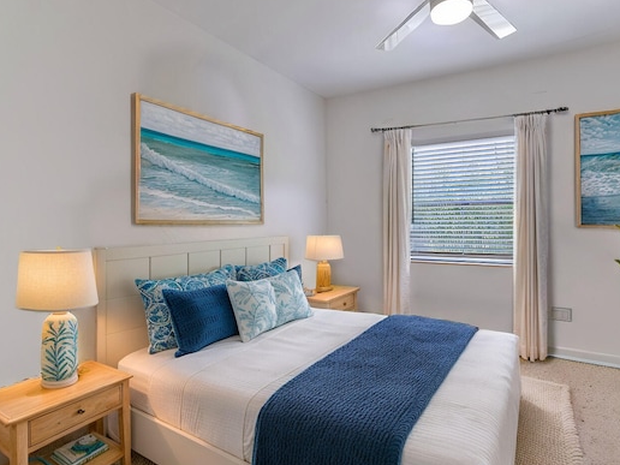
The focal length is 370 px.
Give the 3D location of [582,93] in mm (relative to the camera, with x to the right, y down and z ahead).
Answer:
(2335, -1195, 3012)

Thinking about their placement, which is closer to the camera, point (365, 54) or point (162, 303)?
point (162, 303)

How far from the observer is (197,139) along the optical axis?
2.79m

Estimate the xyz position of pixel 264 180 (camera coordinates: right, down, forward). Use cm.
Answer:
(-41, -48, 344)

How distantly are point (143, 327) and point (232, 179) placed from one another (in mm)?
1293

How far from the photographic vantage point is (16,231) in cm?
193

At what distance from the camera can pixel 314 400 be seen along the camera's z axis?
4.83 ft

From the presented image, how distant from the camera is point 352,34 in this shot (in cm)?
286

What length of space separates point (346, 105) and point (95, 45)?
2642 mm

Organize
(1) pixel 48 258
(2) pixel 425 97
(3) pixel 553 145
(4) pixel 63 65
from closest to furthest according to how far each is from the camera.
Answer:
(1) pixel 48 258
(4) pixel 63 65
(3) pixel 553 145
(2) pixel 425 97

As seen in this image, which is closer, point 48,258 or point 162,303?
point 48,258

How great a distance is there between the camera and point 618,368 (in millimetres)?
2930

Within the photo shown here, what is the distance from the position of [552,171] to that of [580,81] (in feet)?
2.56

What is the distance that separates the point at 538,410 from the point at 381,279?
1988 mm

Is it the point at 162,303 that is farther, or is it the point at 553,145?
the point at 553,145

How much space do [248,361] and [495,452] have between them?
3.97ft

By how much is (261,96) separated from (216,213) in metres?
1.23

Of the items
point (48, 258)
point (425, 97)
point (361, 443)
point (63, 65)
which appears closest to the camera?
point (361, 443)

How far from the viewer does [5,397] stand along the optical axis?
5.58 feet

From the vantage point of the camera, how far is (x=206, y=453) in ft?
5.55

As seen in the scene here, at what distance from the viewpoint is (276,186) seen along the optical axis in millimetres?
3605

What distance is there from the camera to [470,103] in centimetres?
352

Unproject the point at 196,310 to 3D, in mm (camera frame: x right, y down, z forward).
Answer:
(-643, 447, 2165)
